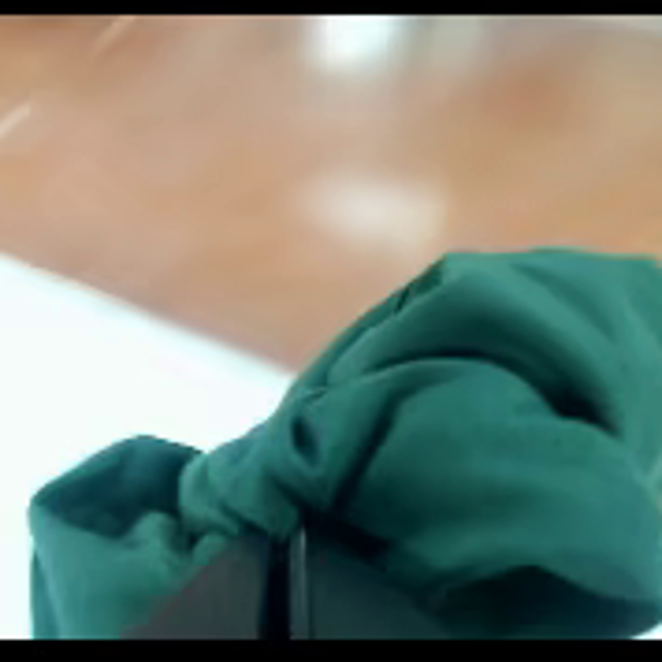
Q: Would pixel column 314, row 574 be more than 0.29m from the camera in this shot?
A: no
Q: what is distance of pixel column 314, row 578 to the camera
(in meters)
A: 0.157
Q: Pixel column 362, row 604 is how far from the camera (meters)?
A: 0.142
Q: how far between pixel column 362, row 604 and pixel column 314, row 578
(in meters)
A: 0.017
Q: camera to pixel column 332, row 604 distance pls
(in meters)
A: 0.144
